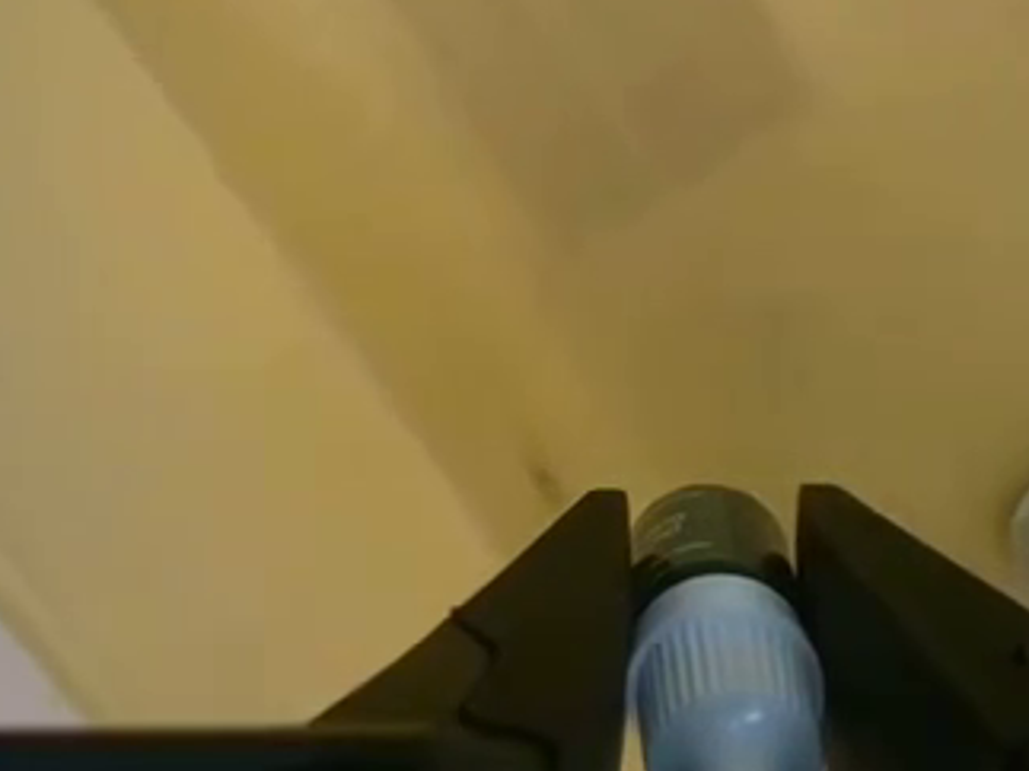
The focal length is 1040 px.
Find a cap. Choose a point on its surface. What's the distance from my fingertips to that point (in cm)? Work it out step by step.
Where the fingertips would meet: pixel (725, 541), depth ~ 11.0 cm
Cap: pixel (724, 667), depth ~ 8.3 cm
Ahead = object depth - fingertip depth = 8.3 - 11.0 = -2.7 cm
Right of the fingertips ~ -0.2 cm
Down from the fingertips ~ 0.5 cm
Distance = sqrt(ahead**2 + right**2 + down**2) = sqrt((-2.7)**2 + (-0.2)**2 + 0.5**2) = 2.8 cm
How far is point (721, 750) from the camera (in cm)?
7.9
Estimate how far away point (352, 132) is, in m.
0.13
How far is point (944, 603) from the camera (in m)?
0.08
